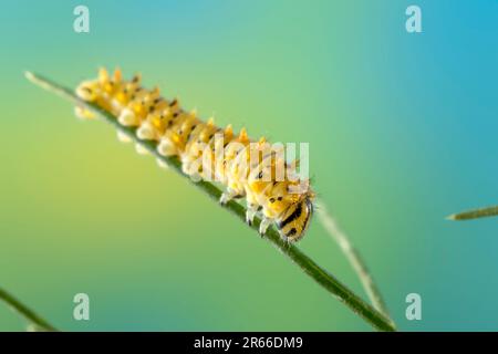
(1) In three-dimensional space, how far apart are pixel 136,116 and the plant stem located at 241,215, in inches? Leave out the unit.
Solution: 0.9
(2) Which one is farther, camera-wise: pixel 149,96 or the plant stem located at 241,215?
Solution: pixel 149,96
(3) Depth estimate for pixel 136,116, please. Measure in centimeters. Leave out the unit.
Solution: 8.6
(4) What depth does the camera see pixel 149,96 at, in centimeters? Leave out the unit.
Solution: 8.8
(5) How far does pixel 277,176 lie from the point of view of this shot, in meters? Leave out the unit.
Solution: 0.081
